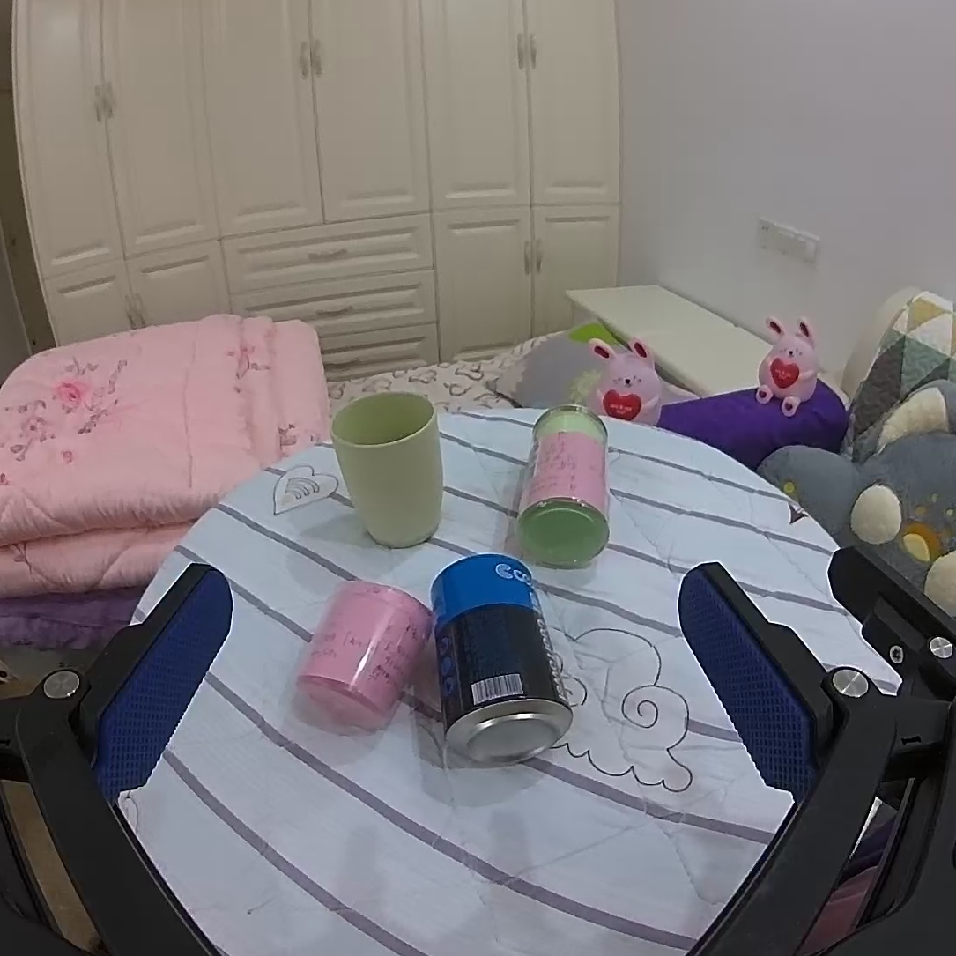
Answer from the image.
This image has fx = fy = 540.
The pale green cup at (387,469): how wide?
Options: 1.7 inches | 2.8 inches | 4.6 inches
2.8 inches
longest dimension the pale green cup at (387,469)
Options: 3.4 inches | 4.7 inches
4.7 inches
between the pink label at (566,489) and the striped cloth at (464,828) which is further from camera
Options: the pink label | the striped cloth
the pink label
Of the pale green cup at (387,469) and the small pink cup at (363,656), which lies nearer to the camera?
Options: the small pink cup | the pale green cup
the small pink cup
